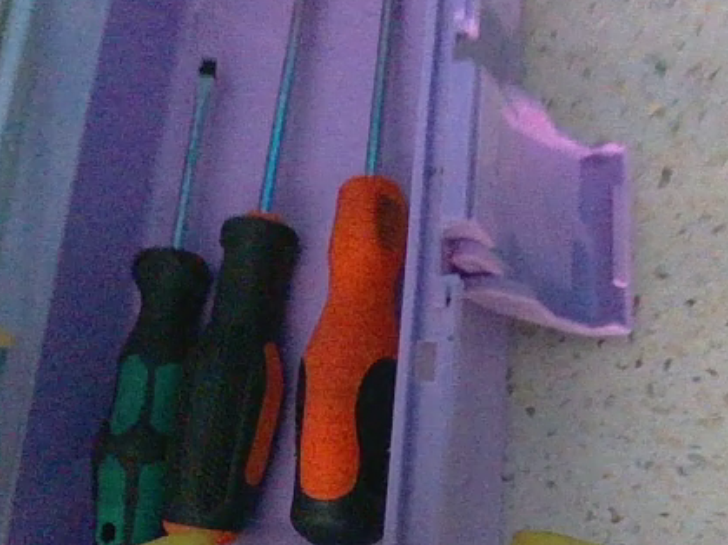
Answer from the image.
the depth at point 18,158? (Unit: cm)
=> Somewhere near 16.2 cm.
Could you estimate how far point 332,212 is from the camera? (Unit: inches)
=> That's 8.5 in.
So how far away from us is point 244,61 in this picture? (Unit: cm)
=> Looks like 25.9 cm.
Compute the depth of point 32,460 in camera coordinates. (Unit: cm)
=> Point 32,460 sits about 19.1 cm away.
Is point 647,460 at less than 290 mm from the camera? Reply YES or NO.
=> YES.
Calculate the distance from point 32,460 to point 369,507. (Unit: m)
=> Best guess: 0.101 m.
